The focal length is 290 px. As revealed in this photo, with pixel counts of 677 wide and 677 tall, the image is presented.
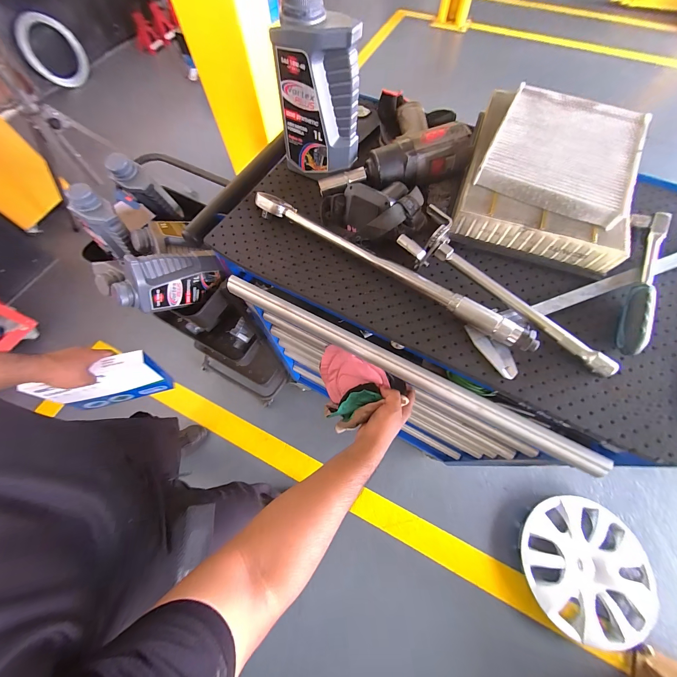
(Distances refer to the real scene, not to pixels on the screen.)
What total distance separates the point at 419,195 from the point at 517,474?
1184mm

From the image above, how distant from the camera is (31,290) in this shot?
147.8 cm

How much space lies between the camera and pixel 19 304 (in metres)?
1.440

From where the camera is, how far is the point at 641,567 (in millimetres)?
975

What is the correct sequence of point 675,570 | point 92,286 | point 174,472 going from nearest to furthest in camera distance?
point 174,472
point 675,570
point 92,286

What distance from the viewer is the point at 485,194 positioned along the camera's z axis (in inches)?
16.00

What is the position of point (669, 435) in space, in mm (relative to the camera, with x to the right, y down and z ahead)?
(369, 108, 321)

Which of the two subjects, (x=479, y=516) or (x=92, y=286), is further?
(x=92, y=286)

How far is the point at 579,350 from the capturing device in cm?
34.7

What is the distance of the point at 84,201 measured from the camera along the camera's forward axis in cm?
58.7

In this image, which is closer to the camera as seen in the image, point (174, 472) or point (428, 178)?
point (428, 178)

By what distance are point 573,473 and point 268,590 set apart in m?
1.318

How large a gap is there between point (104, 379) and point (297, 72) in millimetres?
674

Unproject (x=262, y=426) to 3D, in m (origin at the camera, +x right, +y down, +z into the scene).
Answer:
(-0.330, 0.383, 1.254)

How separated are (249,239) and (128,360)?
395mm

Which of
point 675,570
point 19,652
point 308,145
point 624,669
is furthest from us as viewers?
point 675,570

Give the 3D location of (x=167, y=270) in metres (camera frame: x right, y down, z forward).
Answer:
(-0.347, -0.139, 0.585)

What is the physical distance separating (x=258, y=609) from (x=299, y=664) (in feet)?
4.055

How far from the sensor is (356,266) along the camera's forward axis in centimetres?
42.5

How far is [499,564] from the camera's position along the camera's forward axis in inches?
40.40

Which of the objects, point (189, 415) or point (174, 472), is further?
point (189, 415)

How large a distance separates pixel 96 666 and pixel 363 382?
394 millimetres

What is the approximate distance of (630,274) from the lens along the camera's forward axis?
39.8cm
